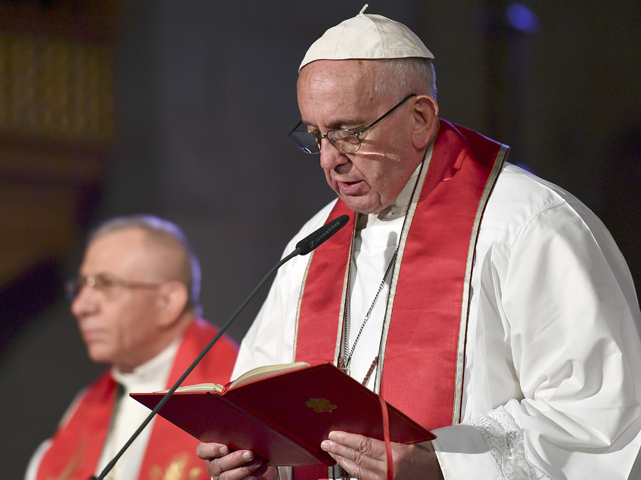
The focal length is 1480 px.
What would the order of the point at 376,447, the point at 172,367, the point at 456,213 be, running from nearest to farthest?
the point at 376,447 → the point at 456,213 → the point at 172,367

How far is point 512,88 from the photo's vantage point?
30.1 ft

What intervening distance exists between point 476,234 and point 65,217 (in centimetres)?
501

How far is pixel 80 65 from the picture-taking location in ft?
31.0

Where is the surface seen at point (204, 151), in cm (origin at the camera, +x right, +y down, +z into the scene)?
(-73, -56, 932)

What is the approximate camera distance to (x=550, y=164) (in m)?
8.75

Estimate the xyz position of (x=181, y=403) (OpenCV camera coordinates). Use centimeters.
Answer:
(-35, 41, 373)

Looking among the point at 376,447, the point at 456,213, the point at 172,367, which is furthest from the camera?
the point at 172,367

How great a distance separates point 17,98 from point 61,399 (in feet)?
6.26

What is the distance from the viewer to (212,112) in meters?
9.35

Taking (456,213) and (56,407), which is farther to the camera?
(56,407)

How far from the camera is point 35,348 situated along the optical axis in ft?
29.3

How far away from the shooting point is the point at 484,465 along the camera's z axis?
3719mm

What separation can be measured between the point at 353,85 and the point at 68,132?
4.93 meters

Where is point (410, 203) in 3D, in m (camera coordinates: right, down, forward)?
(0.31, -0.13, 5.04)

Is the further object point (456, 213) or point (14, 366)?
point (14, 366)

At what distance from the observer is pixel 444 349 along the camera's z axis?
14.7ft

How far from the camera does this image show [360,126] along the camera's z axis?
470cm

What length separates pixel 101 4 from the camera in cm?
950

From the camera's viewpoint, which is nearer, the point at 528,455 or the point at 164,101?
the point at 528,455

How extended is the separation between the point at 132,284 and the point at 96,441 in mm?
976

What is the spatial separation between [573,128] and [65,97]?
10.4ft

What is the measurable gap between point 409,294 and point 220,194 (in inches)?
179
